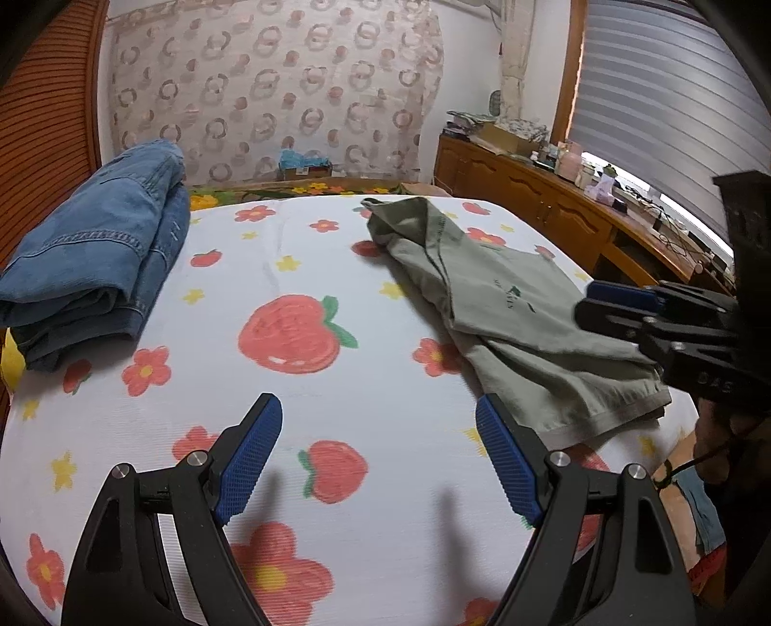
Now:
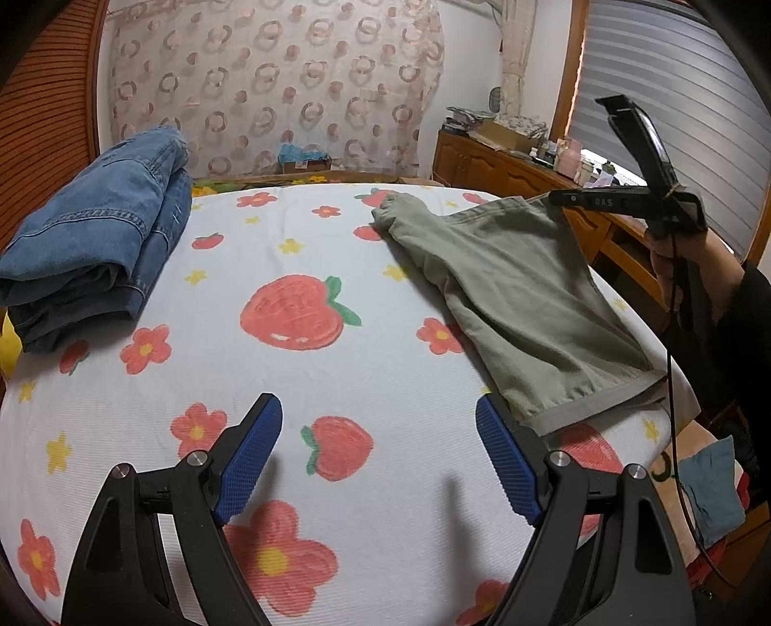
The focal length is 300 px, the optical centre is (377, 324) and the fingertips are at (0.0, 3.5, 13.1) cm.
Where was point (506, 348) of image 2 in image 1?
[502, 372]
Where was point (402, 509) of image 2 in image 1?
[396, 529]
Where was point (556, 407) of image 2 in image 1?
[549, 432]
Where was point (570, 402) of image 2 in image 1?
[564, 427]
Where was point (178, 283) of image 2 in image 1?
[176, 303]
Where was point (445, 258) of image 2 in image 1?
[442, 277]
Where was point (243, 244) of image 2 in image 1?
[240, 261]
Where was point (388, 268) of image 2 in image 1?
[385, 286]
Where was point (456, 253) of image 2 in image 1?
[453, 271]
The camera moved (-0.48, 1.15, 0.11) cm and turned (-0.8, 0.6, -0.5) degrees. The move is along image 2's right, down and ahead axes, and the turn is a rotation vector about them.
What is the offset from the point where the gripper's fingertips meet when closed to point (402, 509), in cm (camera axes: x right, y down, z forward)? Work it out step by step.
In image 1: (396, 529)
Lens distortion: too large to triangulate
Depth ~ 11.6 cm
Right of the camera ~ 1.1 cm
Down from the camera ~ 8.4 cm
From the fingertips = (right, down, depth) - fingertips = (1.1, 8.4, 11.6) - (0.0, 3.5, 13.1) = (1.1, 4.9, -1.5) cm
Would closing now pinch that exact spot? no
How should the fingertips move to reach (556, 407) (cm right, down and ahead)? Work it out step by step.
In image 1: (549, 432)
Lens distortion: too large to triangulate
Depth ~ 14.0 cm
Right of the camera ~ 9.9 cm
Down from the camera ~ 4.6 cm
From the fingertips = (right, down, depth) - fingertips = (9.9, 4.6, 14.0) - (0.0, 3.5, 13.1) = (9.9, 1.1, 0.9) cm
Would closing now pinch that exact spot? no
